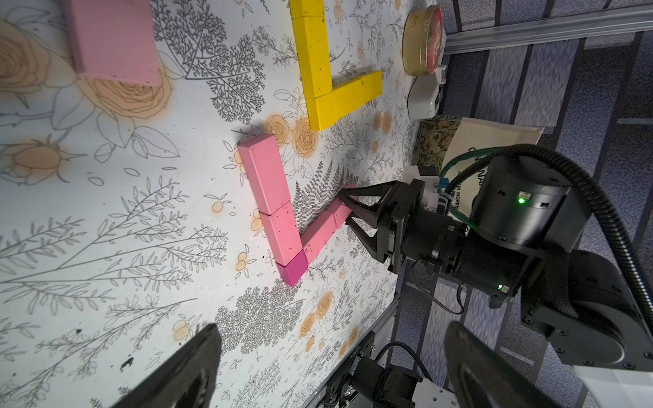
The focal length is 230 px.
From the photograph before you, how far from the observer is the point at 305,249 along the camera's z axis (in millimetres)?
260

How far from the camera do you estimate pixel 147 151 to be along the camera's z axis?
135mm

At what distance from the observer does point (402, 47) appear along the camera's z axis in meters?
0.391

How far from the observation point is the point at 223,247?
0.622ft

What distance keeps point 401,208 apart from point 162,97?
21.5cm

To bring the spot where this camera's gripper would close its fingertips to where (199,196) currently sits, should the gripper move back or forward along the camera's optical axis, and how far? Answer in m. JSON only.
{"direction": "forward", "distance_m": 0.070}

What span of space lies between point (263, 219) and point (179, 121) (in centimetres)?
9.9

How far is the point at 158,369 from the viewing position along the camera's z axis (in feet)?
0.229

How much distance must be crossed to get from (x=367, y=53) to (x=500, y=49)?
1.734 feet

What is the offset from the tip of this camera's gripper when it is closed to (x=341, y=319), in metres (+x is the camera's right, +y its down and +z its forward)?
(0.021, 0.146, 0.317)

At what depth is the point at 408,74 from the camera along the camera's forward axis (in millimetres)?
423

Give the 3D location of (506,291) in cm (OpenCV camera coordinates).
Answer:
(15.9, 7.5, 20.6)

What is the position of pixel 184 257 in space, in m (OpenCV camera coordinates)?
(-0.105, 0.037, 0.165)

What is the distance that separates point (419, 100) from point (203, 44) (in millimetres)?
410

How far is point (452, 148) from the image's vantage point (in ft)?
1.630

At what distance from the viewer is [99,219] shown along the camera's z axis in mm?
124

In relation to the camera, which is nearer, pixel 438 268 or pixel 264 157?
pixel 264 157

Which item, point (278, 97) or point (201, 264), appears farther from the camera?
point (278, 97)

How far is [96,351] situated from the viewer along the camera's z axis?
0.135m

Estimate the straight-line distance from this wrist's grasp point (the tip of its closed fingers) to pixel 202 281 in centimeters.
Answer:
13.2

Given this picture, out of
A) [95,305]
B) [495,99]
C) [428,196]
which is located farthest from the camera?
[495,99]

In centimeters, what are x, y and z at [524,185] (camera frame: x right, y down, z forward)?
(14.5, -1.2, 17.0)

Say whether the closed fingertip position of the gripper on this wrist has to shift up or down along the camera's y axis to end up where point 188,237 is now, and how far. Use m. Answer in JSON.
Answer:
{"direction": "up", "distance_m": 0.027}

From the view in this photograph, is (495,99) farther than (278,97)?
Yes

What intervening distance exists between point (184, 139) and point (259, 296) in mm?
156

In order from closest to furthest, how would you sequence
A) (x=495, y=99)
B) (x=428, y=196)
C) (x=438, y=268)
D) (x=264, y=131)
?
(x=264, y=131), (x=438, y=268), (x=428, y=196), (x=495, y=99)

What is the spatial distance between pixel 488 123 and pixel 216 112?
53.2 centimetres
